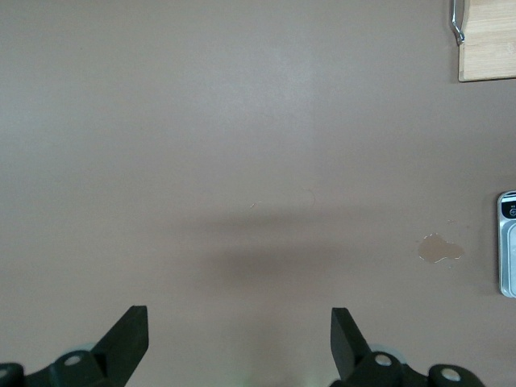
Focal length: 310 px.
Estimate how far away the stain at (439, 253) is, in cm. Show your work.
Physical size: about 4.6 cm
Opposite edges: (434, 262), (446, 241)
Size in pixels = sqrt((446 - 434)^2 + (262 - 241)^2) = 24 px
Depth = focal length * physical size / size in pixels = 310 * 4.6 / 24 = 59.4 cm
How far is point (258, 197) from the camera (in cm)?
59.5
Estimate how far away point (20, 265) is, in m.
0.644
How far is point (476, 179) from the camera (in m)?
0.568
